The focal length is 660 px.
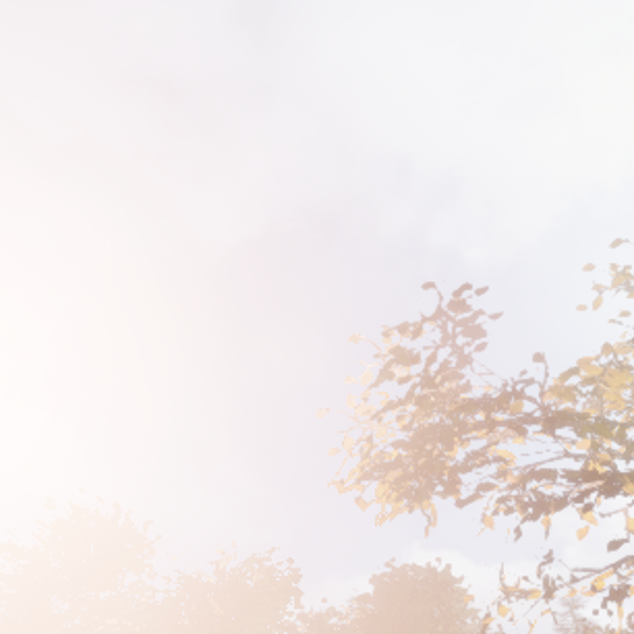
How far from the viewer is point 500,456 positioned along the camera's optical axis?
29.8m

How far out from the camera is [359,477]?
113 feet

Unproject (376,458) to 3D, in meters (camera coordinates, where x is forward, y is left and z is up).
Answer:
(35.87, -3.40, -7.93)

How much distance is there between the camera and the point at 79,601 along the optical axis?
75.2 m

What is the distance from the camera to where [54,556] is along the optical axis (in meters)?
75.3

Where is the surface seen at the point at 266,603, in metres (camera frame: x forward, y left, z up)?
(78.97, 5.75, -34.88)

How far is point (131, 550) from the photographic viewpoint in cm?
7836

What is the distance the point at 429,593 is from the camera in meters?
64.0

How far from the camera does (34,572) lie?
75743 millimetres

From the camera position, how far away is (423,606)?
202 ft

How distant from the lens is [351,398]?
32.3 meters
